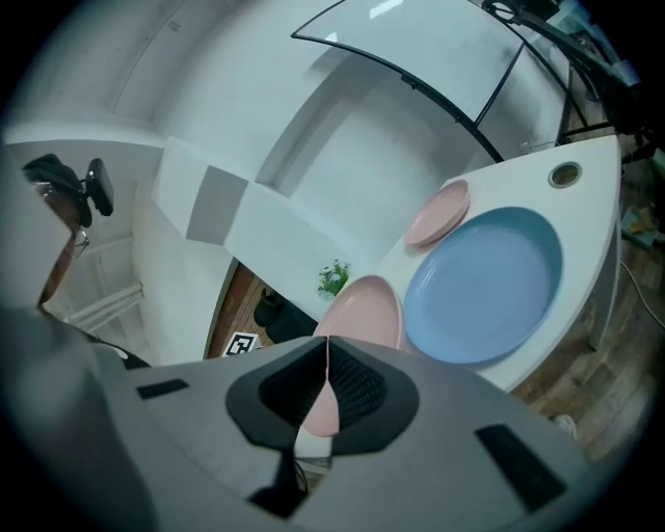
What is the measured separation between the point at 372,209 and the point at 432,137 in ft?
1.713

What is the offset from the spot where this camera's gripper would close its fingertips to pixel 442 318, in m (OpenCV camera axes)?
(0.181, 0.036, 0.103)

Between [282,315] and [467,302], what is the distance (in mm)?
921

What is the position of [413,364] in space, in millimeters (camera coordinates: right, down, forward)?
(41, 51, 65)

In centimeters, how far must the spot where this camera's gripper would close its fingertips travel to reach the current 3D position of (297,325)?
84.8

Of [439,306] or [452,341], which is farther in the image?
[439,306]

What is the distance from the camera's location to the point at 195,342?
53.07 inches

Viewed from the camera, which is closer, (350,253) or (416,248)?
(416,248)

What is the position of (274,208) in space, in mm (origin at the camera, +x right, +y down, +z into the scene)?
(-261, -247, 692)

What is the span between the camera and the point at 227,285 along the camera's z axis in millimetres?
1046

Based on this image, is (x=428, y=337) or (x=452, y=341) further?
(x=428, y=337)

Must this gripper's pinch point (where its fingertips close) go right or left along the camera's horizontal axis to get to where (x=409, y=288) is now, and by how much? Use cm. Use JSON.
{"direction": "right", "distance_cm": 16.2}

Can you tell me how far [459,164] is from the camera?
62.6cm

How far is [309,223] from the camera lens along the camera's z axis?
683 mm

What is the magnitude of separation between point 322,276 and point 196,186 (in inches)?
28.65

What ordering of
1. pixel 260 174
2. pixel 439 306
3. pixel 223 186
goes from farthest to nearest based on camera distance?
pixel 260 174, pixel 223 186, pixel 439 306

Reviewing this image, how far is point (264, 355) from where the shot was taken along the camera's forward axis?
73 mm

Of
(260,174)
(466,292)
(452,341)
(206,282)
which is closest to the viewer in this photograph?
(452,341)

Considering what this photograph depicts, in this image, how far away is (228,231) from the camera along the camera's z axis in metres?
0.780

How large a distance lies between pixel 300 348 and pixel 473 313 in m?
0.227

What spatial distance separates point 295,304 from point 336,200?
0.607m

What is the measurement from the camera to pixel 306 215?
0.747 metres

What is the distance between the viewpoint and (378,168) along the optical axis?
72.3 cm

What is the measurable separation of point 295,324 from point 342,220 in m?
0.650

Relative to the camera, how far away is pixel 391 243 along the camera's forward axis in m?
0.824

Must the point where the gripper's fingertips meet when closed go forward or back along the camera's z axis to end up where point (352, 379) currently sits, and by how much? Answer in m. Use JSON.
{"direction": "back", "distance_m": 0.032}

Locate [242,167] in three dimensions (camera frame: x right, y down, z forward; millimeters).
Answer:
(-461, -488, 690)
